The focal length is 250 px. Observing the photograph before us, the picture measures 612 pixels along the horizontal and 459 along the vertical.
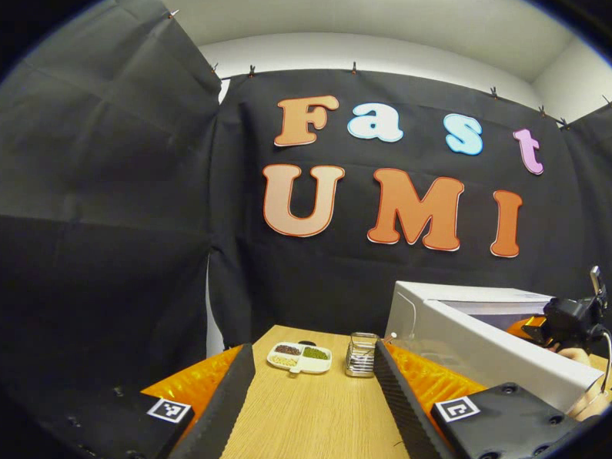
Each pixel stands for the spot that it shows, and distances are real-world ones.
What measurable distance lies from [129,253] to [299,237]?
601 millimetres

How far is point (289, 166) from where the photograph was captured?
0.97 meters

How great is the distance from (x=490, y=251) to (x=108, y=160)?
1345 millimetres

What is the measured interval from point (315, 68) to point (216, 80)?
1.706 ft

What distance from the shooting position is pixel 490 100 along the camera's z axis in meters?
0.85

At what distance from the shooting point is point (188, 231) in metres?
0.84

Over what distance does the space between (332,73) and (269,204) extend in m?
0.83

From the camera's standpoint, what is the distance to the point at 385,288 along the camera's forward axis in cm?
85.2

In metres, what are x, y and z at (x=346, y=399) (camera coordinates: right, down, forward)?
(0.081, 0.385, 0.379)

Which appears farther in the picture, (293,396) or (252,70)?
(252,70)

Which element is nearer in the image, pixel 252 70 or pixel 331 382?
pixel 331 382

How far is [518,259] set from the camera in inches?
29.55

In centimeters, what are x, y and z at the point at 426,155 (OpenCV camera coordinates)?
(49.2, -34.8, 88.4)

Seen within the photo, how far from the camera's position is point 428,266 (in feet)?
2.73

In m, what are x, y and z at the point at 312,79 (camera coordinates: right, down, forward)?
(0.032, -0.858, 1.028)

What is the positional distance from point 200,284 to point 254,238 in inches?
12.12

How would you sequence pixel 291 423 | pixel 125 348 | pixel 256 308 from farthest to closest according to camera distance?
1. pixel 256 308
2. pixel 125 348
3. pixel 291 423

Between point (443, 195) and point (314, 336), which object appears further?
point (443, 195)

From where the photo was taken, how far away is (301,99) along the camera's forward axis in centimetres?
101.4

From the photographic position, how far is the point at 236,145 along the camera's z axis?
1.03 m

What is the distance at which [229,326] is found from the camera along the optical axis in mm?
958

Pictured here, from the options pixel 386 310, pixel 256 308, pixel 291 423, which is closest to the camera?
pixel 291 423

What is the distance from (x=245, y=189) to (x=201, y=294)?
1.745 ft
